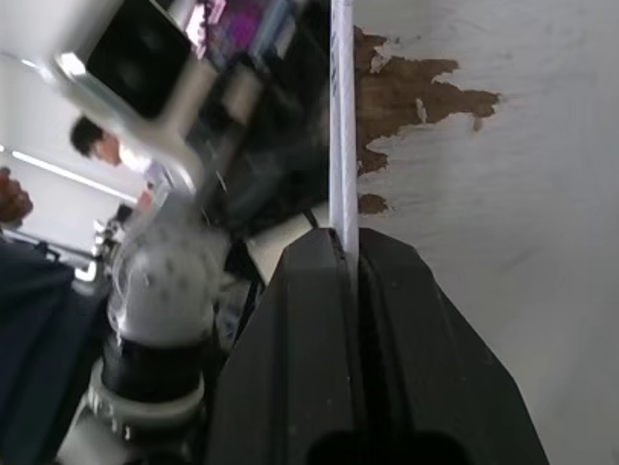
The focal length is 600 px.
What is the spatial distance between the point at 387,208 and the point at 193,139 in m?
0.132

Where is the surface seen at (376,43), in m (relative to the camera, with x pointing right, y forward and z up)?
(0.014, 0.120, 0.039)

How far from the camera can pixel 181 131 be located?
0.225m

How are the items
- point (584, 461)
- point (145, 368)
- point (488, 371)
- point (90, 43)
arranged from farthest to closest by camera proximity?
1. point (145, 368)
2. point (90, 43)
3. point (584, 461)
4. point (488, 371)

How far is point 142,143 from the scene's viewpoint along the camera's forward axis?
0.214 meters

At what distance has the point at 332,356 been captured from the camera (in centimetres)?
6.7

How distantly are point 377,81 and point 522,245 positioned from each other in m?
0.042

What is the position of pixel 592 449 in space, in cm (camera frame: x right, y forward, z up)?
(5.0, 11.0, -3.8)

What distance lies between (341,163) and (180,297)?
0.799 feet

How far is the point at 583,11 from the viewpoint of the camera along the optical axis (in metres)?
0.126

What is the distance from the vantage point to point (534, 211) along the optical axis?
11.5cm

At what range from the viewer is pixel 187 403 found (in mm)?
348

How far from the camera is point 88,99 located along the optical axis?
20.4cm

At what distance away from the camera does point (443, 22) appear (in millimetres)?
122

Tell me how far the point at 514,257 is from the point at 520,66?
3.9 centimetres

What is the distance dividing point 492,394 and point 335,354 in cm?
1.7

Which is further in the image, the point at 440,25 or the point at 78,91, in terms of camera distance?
the point at 78,91

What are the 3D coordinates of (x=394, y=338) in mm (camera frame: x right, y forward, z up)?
(10, 69, -12)

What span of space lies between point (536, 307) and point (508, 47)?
52mm

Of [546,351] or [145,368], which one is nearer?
[546,351]

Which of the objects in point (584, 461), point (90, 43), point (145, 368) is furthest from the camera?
point (145, 368)

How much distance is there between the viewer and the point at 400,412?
0.209ft

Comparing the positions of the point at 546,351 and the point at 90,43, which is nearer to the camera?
the point at 546,351
